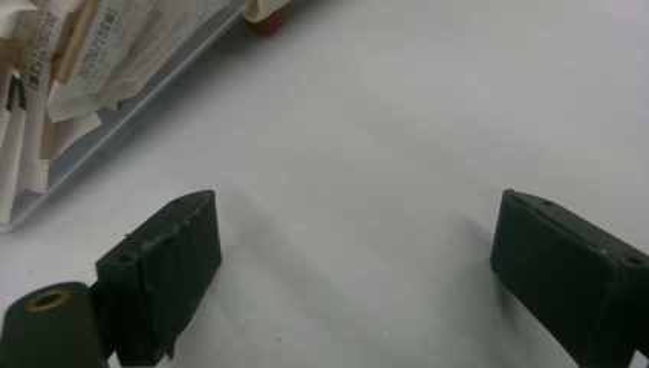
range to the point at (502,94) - 5.1 in
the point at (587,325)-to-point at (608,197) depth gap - 1.9 in
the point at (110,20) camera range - 3.4 in
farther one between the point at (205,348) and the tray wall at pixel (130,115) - the tray wall at pixel (130,115)
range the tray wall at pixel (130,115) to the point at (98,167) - 0.9 in
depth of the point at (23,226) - 4.1 in
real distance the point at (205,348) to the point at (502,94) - 5.4 in
